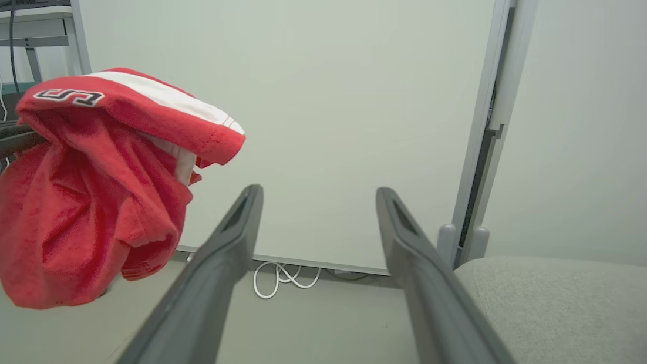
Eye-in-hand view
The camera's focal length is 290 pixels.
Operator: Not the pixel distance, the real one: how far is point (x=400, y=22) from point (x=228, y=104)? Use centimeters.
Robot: about 43.6 centimetres
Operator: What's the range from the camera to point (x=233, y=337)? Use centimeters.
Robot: about 68.4 centimetres
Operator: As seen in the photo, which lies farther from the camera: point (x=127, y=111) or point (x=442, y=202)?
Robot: point (x=442, y=202)
